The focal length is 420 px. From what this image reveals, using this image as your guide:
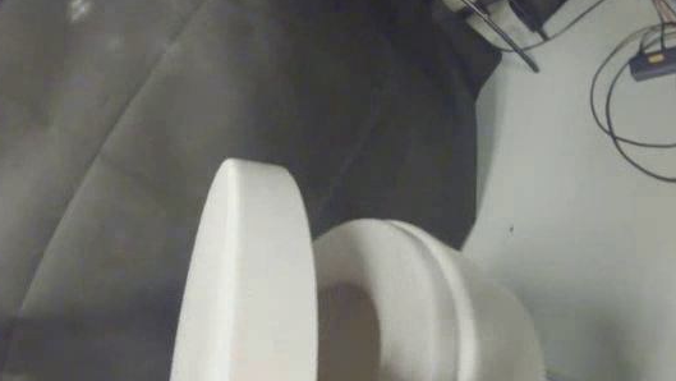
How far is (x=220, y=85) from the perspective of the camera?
0.642 metres

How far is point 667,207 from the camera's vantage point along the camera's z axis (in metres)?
0.445

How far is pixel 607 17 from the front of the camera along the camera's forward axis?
0.784 meters

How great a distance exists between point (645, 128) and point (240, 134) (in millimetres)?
676

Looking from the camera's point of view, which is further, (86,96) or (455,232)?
(455,232)

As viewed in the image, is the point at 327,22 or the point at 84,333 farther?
the point at 327,22

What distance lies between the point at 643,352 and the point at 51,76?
948 millimetres

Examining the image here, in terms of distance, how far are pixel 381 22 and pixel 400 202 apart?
416mm

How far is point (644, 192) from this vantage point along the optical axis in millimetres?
497

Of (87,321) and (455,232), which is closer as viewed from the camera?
(87,321)

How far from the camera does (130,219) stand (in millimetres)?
603

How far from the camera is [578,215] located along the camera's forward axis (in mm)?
589

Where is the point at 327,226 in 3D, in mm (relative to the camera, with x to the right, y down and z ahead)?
(-18, 72, 727)

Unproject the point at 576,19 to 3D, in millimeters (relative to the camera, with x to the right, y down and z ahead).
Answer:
(618, -534, 880)

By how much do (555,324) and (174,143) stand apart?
0.644m

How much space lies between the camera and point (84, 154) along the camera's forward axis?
0.573 m

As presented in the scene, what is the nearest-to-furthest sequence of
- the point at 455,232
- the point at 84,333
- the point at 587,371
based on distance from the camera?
the point at 587,371, the point at 84,333, the point at 455,232

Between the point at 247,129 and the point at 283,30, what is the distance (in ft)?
0.707

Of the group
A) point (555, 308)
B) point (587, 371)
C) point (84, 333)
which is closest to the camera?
point (587, 371)

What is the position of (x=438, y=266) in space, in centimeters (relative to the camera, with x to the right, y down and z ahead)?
(5.9, 4.9, 23.5)

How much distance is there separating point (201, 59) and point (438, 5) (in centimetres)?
65.2

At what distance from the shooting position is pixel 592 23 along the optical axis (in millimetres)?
827

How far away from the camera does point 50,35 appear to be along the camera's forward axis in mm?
538
